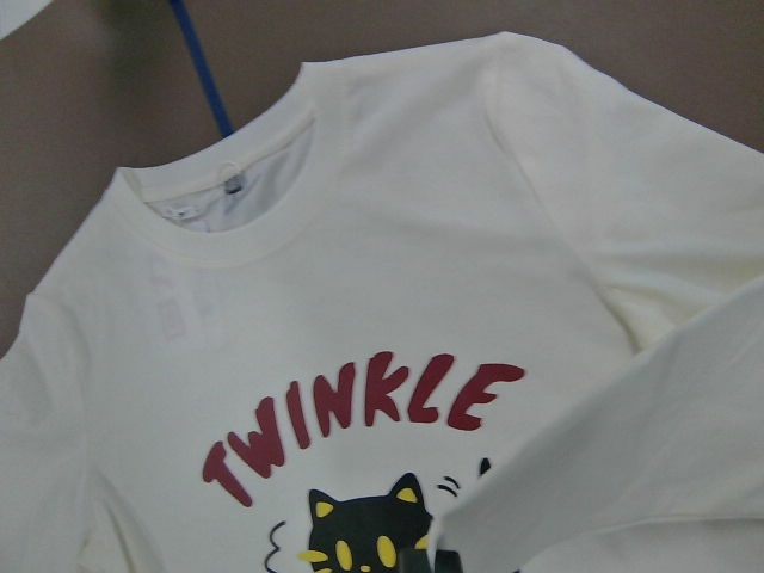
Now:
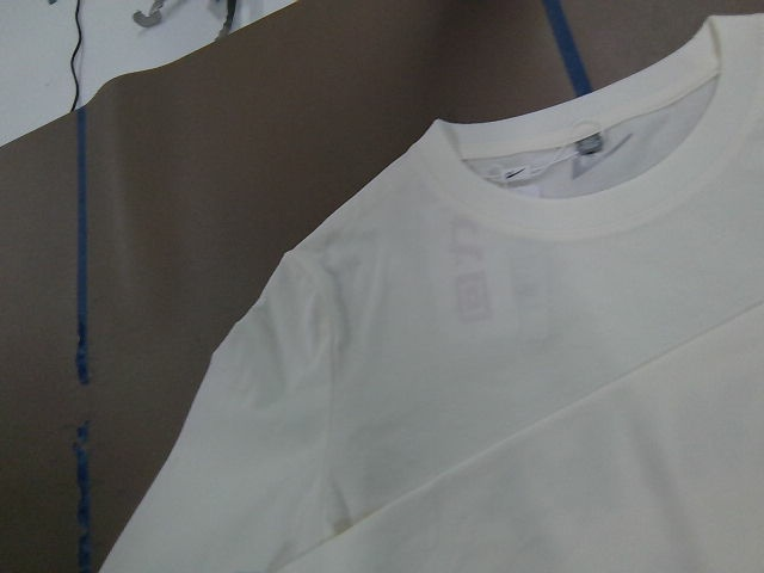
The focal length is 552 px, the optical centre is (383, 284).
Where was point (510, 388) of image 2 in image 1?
[202, 387]
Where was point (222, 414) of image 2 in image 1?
[11, 431]
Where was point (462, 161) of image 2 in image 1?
[145, 204]
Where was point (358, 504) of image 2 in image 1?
[116, 483]
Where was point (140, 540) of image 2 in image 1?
out of view
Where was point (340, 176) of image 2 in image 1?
[58, 223]
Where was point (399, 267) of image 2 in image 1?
[114, 300]
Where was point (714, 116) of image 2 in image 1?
[315, 154]
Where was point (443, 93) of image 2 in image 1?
[123, 141]
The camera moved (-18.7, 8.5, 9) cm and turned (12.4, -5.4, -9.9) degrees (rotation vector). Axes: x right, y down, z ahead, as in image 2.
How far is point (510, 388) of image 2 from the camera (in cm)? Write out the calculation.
Same point in image 1: (202, 387)
Lens distortion: small
Corrected for the turn = (202, 387) rotated by (-12.4, 5.4, 9.9) degrees = (223, 482)
Shift in x = 223 - 510 = -287 px
Pixels from centre = 223 - 383 = -160 px
Depth = (focal length · move right - pixels from centre · move ahead) / shift = (552 · (-18.7) - (-160) · 9) / (-287) = (-10322.4 - (-1440)) / (-287) = -8882.4 / (-287) = 30.9 cm
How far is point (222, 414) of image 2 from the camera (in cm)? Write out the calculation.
Same point in image 1: (11, 431)
Lens distortion: small
Corrected for the turn = (11, 431) rotated by (-12.4, 5.4, 9.9) degrees = (30, 490)
Shift in x = 30 - 222 = -192 px
Pixels from centre = 30 - 383 = -353 px
Depth = (focal length · move right - pixels from centre · move ahead) / shift = (552 · (-18.7) - (-353) · 9) / (-192) = (-10322.4 - (-3177)) / (-192) = -7145.4 / (-192) = 37.2 cm
